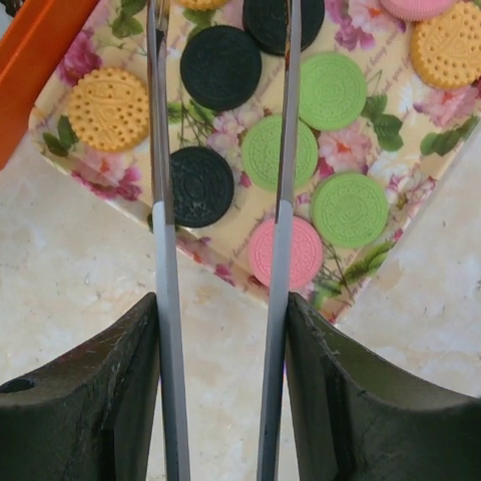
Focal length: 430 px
Moving the black cookie at 219,59 over to the pink cookie at 306,255 requires a horizontal shift in the frame to the right.
Looking at the gripper, you'd find the orange cookie at 453,37 off to the right in this shot.
Carrying the floral tray at 397,145 to the black cookie at 219,59 means a horizontal move to the left in the frame.
Vertical direction of the pink cookie at 306,255 from the floral tray at 397,145 in the frame: down
